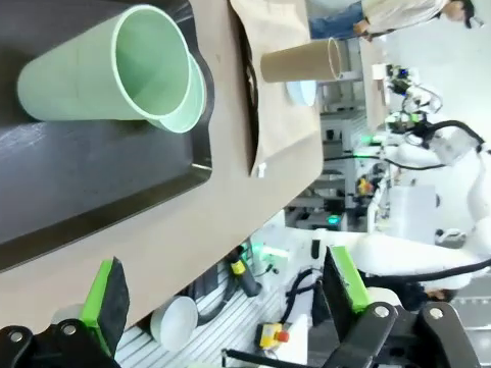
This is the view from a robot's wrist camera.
the brown cup at x=314, y=59 grip opening	7.0 cm.
farther from viewpoint the pale green cup at x=144, y=82 vs the brown cup at x=314, y=59	The brown cup.
the dark tray at x=33, y=186 z distance from camera	35.2 cm.
